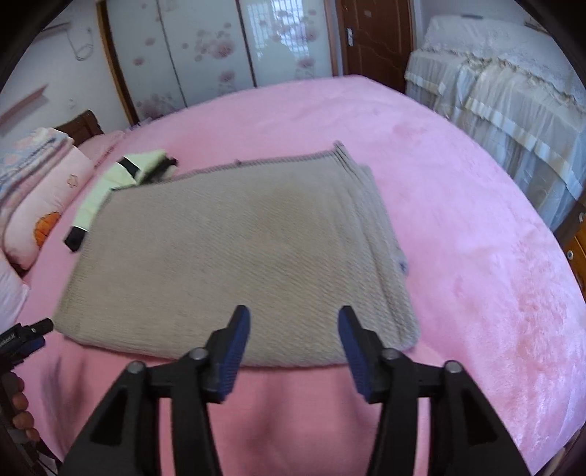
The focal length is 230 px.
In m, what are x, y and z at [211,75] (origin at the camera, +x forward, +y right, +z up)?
(1.461, -0.751, 1.611)

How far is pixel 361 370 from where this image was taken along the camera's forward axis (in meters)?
0.075

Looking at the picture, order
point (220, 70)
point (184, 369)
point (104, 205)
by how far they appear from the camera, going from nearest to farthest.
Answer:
point (184, 369)
point (104, 205)
point (220, 70)

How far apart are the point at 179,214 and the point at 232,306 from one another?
19.9 cm

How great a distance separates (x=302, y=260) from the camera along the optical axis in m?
0.240

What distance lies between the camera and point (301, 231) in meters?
0.267

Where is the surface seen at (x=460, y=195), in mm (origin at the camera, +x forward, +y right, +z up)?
(276, 265, 90)

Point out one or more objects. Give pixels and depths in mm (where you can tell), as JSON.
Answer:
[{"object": "pink bed", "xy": [457, 227], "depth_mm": 241}, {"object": "beige knitted sweater", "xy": [234, 252], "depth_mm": 263}, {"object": "wooden door", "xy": [373, 37]}]

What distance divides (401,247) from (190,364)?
240 millimetres

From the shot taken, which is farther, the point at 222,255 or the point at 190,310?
the point at 222,255

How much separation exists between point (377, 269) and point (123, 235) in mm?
404

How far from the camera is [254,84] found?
1.583 meters

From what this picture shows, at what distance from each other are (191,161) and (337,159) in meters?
0.369

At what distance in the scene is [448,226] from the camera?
244 millimetres

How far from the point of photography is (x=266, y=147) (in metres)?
0.456

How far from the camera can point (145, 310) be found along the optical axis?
0.734ft

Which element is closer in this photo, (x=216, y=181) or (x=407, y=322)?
(x=407, y=322)

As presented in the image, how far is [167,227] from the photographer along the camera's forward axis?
0.312 metres
